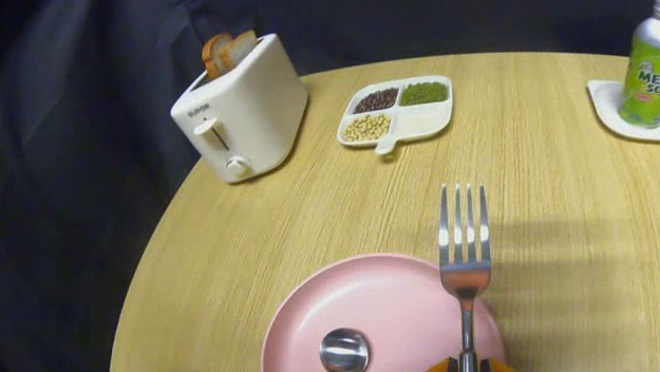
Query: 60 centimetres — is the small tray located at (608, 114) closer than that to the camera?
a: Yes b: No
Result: a
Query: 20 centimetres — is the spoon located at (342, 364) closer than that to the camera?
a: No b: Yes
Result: a
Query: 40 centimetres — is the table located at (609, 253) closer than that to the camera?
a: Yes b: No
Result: a
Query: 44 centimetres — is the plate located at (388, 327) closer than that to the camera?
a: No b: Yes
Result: b
